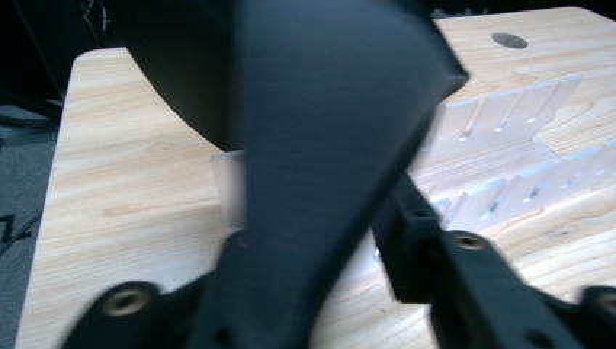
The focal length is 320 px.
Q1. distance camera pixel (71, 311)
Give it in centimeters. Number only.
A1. 17.9

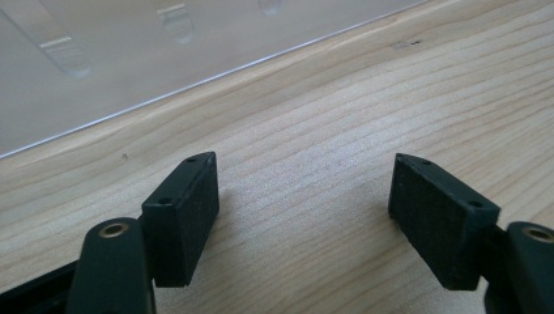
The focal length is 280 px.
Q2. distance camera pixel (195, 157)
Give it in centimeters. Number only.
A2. 10.6

